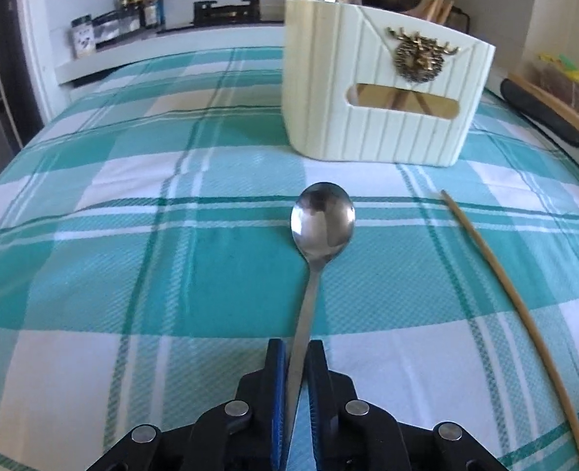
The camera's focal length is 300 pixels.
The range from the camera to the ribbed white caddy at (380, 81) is 184 mm.
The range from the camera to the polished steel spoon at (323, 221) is 162 mm.
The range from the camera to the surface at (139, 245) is 162 mm.
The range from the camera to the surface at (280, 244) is 167 mm.
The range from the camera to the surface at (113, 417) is 94 mm.
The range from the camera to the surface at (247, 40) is 537 mm.
